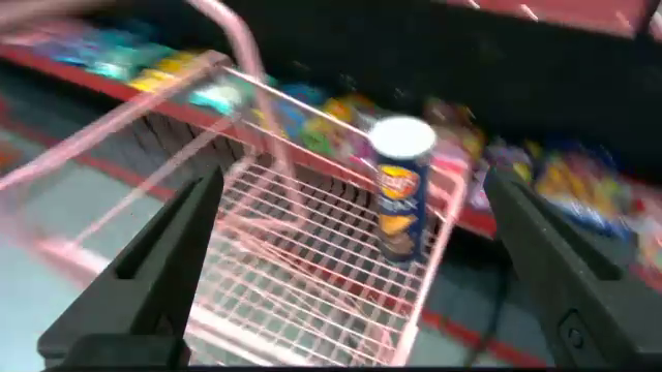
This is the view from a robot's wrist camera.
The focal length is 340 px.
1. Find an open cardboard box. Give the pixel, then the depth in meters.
I don't see any open cardboard box in this image.
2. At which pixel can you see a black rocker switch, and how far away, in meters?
I can't spot any black rocker switch.
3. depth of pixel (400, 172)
0.382m
